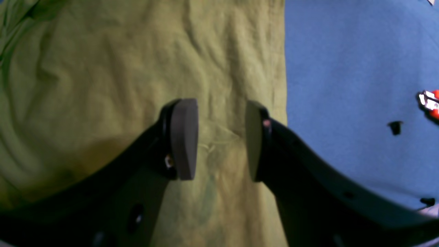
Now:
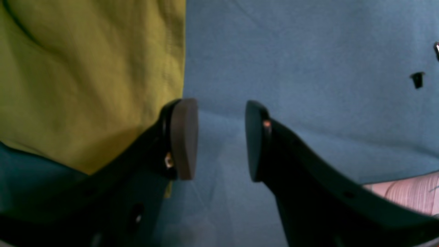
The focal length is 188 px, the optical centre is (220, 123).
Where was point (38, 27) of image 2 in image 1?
[59, 67]
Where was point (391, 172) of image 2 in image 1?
hidden
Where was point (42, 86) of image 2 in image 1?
[58, 121]
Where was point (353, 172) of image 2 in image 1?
hidden
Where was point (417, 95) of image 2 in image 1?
[394, 141]
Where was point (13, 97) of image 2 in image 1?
[29, 130]
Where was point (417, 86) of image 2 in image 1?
[394, 133]
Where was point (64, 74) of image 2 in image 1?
[79, 111]
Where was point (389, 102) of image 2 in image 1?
[371, 147]
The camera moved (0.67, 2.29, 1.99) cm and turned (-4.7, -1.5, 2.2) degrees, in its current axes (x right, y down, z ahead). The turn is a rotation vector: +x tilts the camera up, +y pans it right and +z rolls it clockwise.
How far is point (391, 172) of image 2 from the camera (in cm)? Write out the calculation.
In image 1: hidden, so can't triangulate
Depth ≈ 17.9 cm
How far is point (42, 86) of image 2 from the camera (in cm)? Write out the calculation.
In image 1: (58, 121)
Lens distortion: small
Corrected for the turn = (58, 121) rotated by (4.7, 1.5, -2.2) degrees = (66, 112)
Disparity in y = 112 − 86 = 26 px
Pixels from centre = 112 − 123 = -11 px
Depth = (focal length × move down − pixels from centre × move ahead) ÷ disparity = (188 × 2.29 − (-11) × 1.99) ÷ 26 = (430.52 − (-21.89)) ÷ 26 = 452.41 ÷ 26 = 17.4 cm
